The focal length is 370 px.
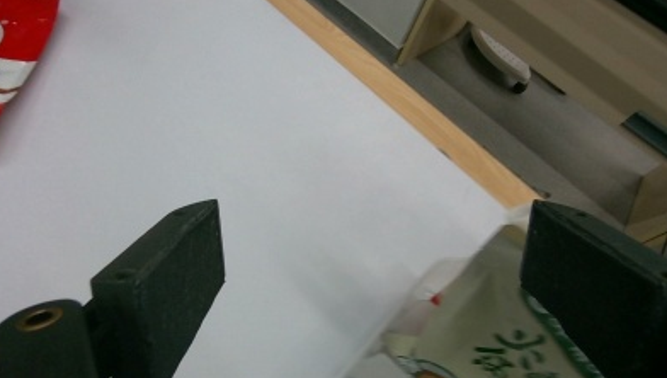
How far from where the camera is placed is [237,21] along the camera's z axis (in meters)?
0.473

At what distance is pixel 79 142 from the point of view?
1.041ft

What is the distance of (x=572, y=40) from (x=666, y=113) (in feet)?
1.162

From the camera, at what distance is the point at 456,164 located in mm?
466

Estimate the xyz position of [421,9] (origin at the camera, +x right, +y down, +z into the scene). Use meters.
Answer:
(0.338, -0.691, 1.417)

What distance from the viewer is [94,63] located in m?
0.371

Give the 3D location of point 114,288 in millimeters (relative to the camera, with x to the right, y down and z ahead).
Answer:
(-36, 17, 62)

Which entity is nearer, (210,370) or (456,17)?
(210,370)

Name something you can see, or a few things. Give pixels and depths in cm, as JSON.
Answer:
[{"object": "green packet", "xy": [484, 348], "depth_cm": 21.5}]

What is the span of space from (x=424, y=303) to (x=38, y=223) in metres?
0.302

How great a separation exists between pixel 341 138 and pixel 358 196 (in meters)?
0.075

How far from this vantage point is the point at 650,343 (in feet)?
0.203

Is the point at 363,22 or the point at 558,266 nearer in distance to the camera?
the point at 558,266

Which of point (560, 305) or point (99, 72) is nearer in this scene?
point (560, 305)

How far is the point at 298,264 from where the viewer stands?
31.1 cm

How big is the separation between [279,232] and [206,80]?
0.636 feet

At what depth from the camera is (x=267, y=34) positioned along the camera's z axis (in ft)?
1.555

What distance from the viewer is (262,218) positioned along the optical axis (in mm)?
325
